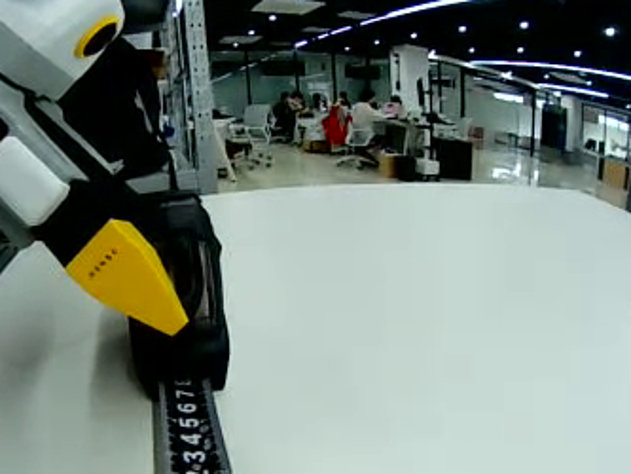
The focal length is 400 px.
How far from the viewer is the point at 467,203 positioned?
566 millimetres

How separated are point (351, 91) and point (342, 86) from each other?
0.563 ft

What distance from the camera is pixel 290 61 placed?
6061 mm

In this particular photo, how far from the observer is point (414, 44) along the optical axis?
6054 mm

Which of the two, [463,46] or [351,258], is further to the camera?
[463,46]

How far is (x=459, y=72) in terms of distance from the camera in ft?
19.715

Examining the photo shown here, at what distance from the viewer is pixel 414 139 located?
14.920 feet

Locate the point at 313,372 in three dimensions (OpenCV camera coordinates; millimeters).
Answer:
(1, 67, 192)

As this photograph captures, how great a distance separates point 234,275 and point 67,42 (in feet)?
0.685

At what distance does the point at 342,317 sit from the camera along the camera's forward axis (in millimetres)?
245

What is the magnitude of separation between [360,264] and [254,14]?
6.295 meters

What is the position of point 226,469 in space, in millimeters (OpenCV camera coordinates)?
(-27, 78, 116)

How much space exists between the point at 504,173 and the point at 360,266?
5217 millimetres

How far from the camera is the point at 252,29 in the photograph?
584.2 cm

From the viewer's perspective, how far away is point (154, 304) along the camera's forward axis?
145 millimetres

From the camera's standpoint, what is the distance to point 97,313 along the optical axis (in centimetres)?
23.3

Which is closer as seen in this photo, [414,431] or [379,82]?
[414,431]

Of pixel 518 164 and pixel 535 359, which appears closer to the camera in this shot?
pixel 535 359

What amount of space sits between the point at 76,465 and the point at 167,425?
0.043 m

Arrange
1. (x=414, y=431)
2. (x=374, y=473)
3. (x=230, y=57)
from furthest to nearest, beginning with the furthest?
(x=230, y=57), (x=414, y=431), (x=374, y=473)

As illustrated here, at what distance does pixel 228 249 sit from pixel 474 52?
7124 millimetres

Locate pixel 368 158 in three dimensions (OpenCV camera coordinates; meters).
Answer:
(0.696, -0.994, 5.005)

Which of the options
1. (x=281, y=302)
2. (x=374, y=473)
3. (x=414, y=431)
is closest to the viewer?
(x=374, y=473)
